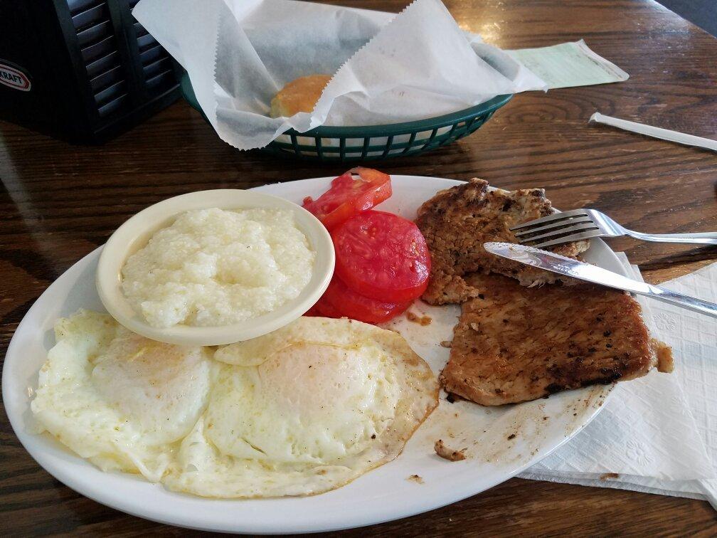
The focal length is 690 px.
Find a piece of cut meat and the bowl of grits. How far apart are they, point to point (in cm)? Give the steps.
Piece of cut meat: pixel (545, 340), depth: about 31.8 cm
Bowl of grits: pixel (214, 268), depth: about 30.4 cm
Gap in the image plane: about 15.4 cm
Depth gap = 31.8 - 30.4 = 1.4 cm
Total distance = sqrt(gap in the image plane^2 + depth gap^2) = sqrt(15.4^2 + 1.4^2) = 15.5 cm
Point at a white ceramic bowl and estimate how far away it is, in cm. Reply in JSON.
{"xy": [165, 218], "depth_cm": 33.8}
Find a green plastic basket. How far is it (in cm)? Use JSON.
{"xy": [373, 136], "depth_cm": 40.5}
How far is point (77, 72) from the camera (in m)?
0.414
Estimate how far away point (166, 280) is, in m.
0.297
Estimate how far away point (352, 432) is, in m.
0.286
